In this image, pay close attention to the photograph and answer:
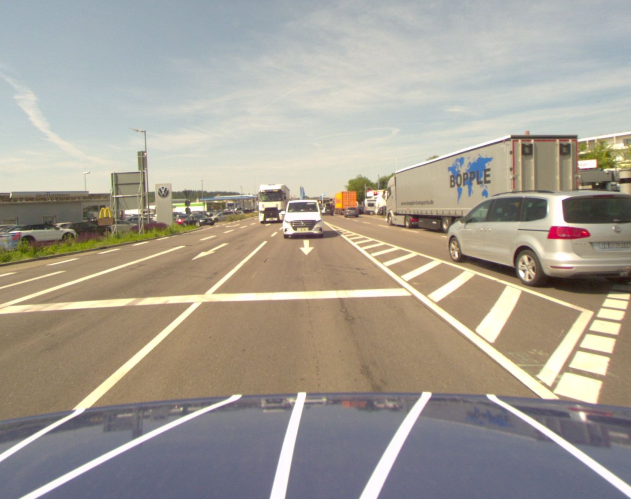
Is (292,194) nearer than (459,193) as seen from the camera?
No

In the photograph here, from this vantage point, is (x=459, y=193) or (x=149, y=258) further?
(x=459, y=193)

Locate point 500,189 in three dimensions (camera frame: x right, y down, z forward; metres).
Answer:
(7.03, -2.32, 14.13)

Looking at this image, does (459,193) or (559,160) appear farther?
(459,193)

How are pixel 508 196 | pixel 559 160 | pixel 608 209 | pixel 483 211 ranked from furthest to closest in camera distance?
pixel 483 211
pixel 508 196
pixel 559 160
pixel 608 209

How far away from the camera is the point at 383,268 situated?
958 cm

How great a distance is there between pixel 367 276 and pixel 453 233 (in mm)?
14179

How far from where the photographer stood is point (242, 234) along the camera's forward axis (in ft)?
75.9

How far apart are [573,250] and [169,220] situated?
29.3 m

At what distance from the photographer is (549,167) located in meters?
12.4

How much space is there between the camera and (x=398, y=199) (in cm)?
2664

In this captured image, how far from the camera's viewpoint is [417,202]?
22882 mm

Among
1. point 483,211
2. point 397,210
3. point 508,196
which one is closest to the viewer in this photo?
point 508,196

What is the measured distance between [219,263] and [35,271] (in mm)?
6383

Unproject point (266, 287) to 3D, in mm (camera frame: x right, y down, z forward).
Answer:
(-1049, 758, 7851)

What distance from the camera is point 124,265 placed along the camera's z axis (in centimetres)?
1208

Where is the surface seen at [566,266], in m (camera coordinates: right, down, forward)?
(3.85, 0.24, 5.87)

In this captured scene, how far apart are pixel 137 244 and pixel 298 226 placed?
9.22m

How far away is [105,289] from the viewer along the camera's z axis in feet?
27.5

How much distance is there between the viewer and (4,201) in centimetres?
3619

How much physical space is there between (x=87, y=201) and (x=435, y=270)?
38.8 metres

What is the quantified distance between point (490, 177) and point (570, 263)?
33.7ft

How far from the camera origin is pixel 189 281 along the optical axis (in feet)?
28.8
